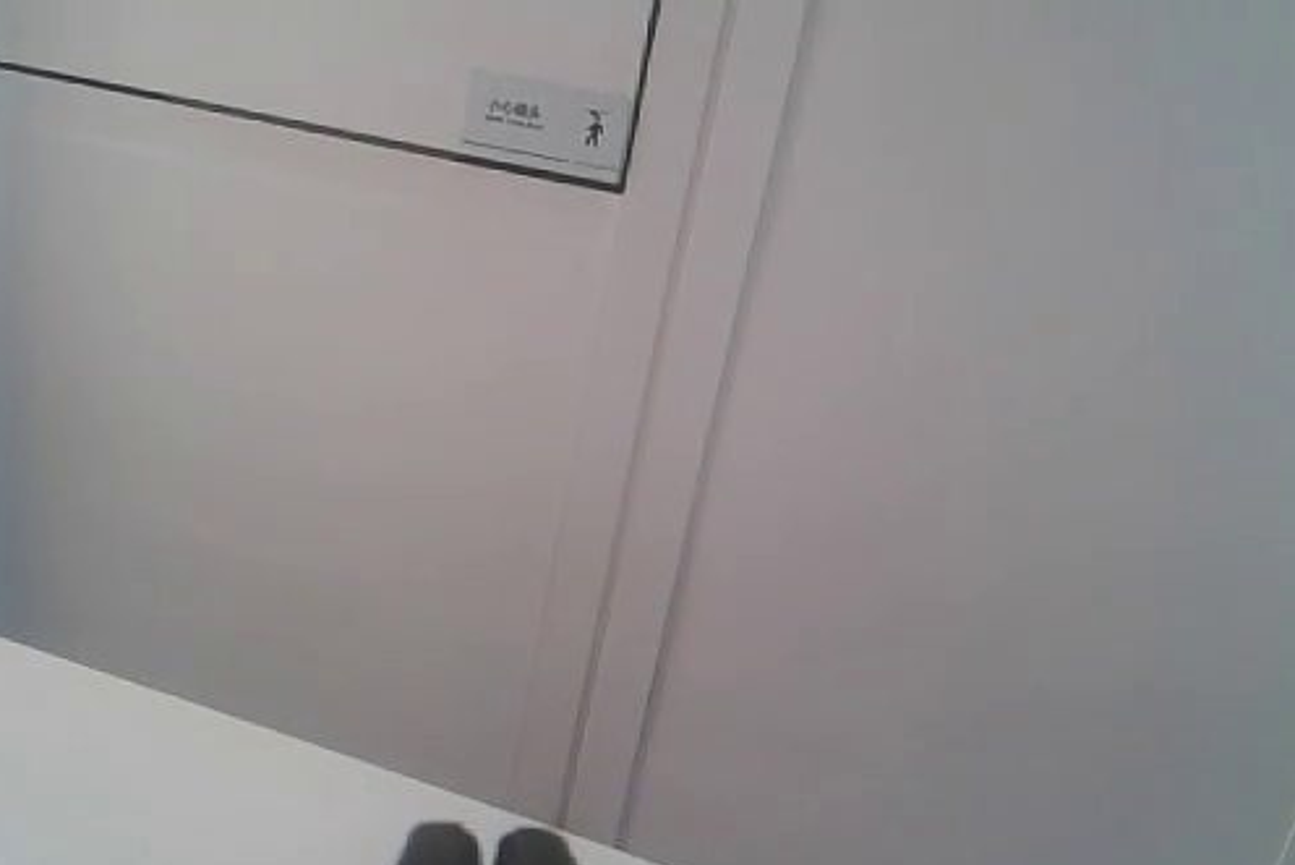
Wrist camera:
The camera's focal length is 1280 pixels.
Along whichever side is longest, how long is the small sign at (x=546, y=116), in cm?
15.9 cm.
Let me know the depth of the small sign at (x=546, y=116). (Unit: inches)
46.9 in.
